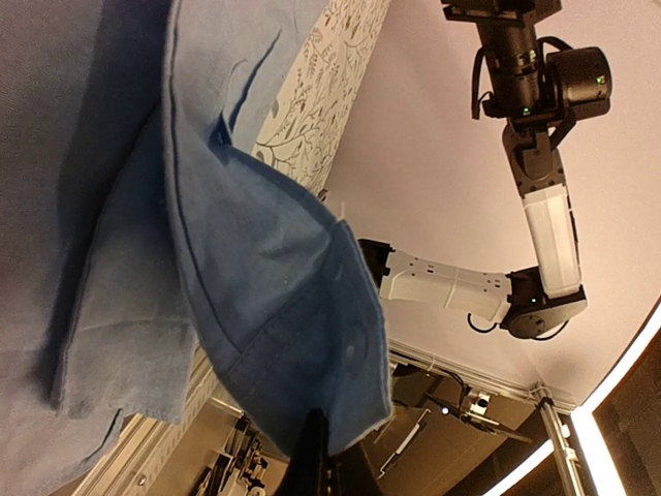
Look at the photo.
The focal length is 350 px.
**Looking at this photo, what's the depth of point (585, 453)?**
51.5 cm

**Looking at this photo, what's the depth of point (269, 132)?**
24.4 cm

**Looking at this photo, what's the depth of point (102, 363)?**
11.2 cm

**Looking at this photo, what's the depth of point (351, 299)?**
10.2 cm

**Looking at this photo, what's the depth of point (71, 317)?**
8.8 cm

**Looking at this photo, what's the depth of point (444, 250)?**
70.8 cm

